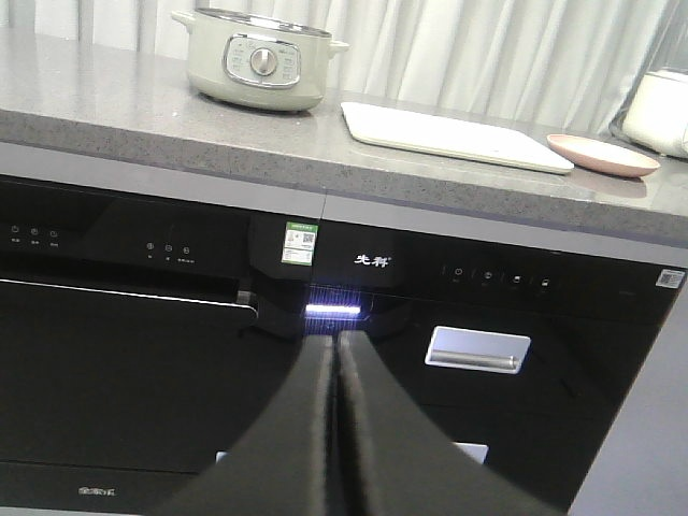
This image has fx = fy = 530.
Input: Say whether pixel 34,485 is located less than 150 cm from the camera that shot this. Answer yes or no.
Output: yes
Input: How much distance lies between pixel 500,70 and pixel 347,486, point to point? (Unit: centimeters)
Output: 141.6 cm
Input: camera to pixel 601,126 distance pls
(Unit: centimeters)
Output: 140.3 cm
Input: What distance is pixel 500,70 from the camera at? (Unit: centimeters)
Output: 135.0 cm
